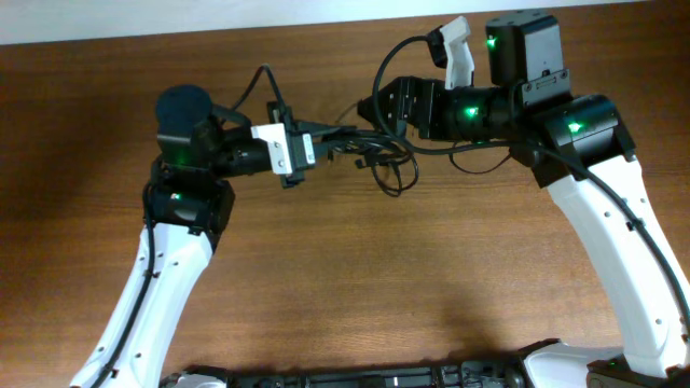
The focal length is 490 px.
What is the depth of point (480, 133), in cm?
53.0
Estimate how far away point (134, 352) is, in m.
0.428
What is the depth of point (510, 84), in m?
0.478
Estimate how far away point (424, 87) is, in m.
0.530
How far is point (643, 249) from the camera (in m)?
0.401
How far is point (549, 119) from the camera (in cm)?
42.8
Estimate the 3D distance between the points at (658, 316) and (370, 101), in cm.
35.1
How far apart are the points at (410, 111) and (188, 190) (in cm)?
25.6
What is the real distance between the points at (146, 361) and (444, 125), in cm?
38.0
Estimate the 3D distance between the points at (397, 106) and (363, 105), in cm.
5.3
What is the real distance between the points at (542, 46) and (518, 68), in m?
0.029
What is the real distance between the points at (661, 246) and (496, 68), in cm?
21.4
